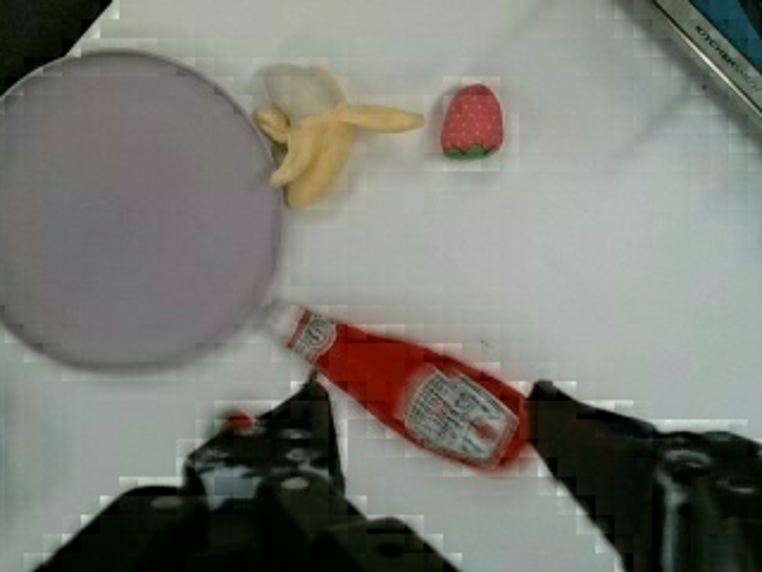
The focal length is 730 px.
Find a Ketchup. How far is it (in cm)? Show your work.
Pixel: (408, 399)
Endpoints: (390, 430), (426, 347)
Span in pixels = √((426 − 390)² + (430 − 347)²) = 90 px
Real span ≈ 6.9 cm
Distance from the camera = focal length × real span ÷ span in pixels = 730 × 6.9 ÷ 90 = 56.0 cm
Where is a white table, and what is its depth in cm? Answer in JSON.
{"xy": [610, 275], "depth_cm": 60.0}
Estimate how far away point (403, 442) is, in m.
0.588
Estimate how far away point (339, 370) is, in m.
0.576
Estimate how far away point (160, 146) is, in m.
0.567
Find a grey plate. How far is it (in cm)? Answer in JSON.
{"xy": [120, 206], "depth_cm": 56.7}
